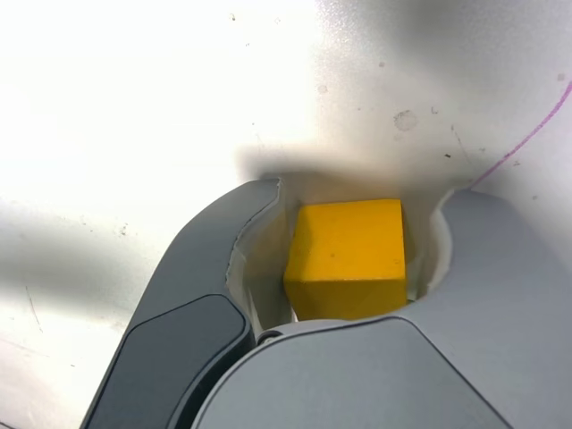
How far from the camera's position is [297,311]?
0.415 feet

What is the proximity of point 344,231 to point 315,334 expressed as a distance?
0.071 m

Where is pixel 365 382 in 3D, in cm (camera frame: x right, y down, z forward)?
(1.2, 2.5, 5.2)

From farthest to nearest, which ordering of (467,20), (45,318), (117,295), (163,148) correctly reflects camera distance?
(45,318)
(117,295)
(163,148)
(467,20)

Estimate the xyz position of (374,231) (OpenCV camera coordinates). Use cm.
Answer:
(3.2, 0.6, 12.3)

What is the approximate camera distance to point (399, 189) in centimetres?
13.1

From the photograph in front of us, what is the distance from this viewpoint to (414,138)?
11.7 cm

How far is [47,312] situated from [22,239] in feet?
0.298

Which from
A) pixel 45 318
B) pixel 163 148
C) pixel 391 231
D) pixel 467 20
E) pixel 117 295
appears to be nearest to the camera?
pixel 467 20

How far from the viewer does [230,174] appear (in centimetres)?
14.4

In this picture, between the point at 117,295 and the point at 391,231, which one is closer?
the point at 391,231

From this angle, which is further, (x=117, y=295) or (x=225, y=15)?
(x=117, y=295)

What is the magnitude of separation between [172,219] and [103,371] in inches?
9.96

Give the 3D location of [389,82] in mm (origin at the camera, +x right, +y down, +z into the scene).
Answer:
(33, -41, 107)

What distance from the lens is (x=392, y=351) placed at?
0.056m

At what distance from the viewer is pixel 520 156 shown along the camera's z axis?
0.372 feet

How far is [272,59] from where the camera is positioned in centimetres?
11.0

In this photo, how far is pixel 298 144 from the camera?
128 millimetres

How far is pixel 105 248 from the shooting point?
0.652 feet

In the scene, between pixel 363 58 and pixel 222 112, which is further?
pixel 222 112

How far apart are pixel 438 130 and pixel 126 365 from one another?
0.109 m

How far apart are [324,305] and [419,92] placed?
76 millimetres
